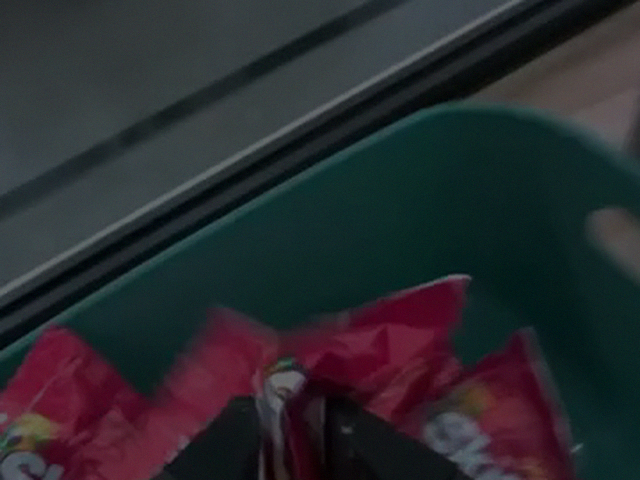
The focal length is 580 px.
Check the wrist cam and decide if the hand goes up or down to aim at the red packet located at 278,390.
Up
